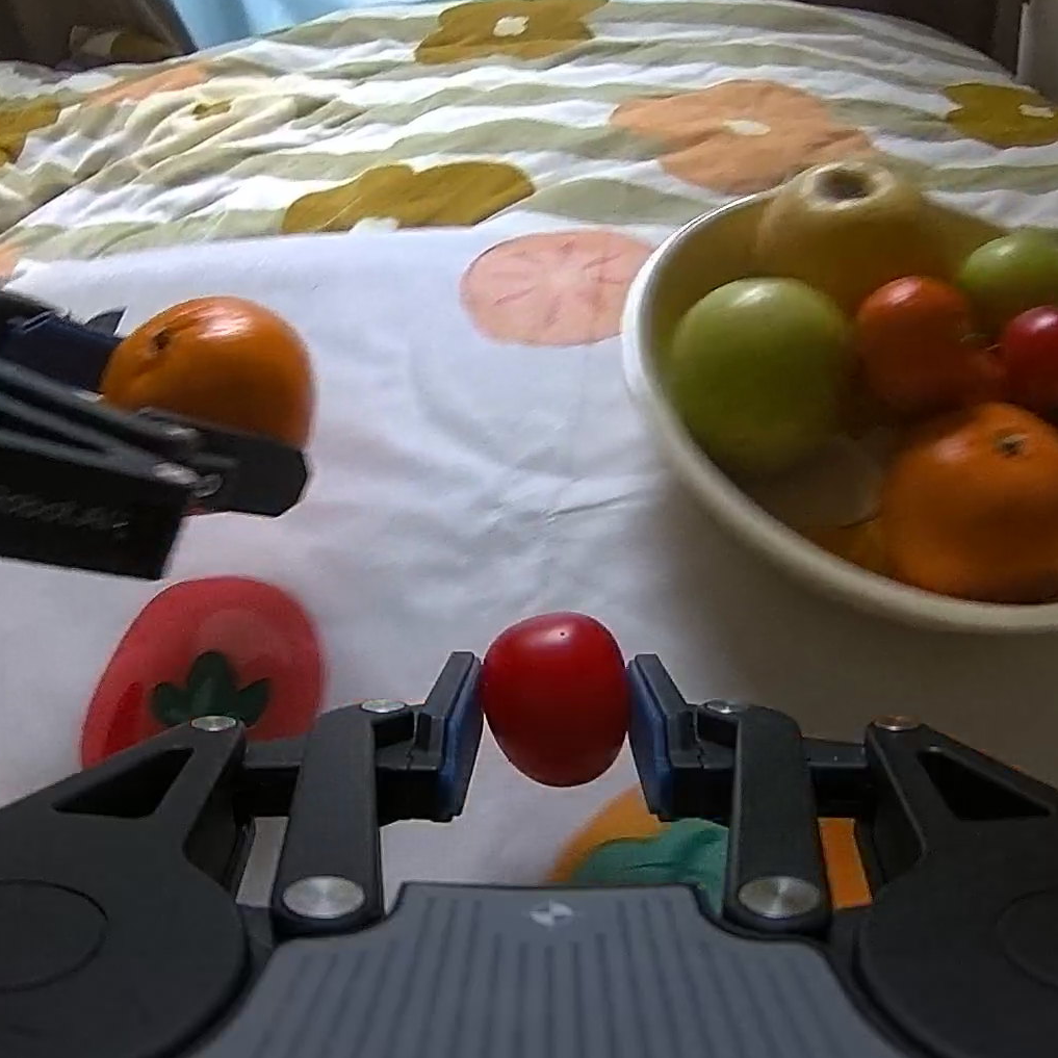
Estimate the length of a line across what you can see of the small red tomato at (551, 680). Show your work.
Physical span: about 3.1 cm
Endpoints: (536, 617), (578, 785)
Span in pixels = sqrt((578 - 536)^2 + (785 - 617)^2) = 173 px
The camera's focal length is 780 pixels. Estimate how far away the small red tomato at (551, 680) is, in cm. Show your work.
Depth = focal length * physical span / span in pixels = 780 * 3.1 / 173 = 14.0 cm
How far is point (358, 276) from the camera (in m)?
0.325
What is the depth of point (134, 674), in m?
0.207
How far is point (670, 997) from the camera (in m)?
0.046
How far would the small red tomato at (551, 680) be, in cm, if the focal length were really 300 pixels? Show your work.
Depth = focal length * physical span / span in pixels = 300 * 3.1 / 173 = 5.4 cm
